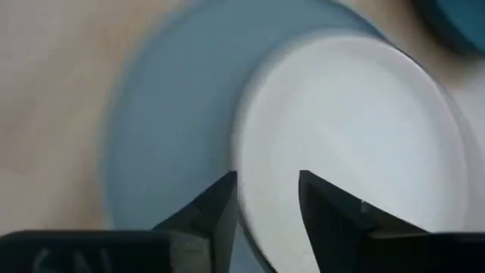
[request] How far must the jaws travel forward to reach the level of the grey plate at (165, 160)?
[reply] approximately 3.9cm
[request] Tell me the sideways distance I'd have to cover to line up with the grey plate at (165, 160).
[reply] 5.8cm to the left
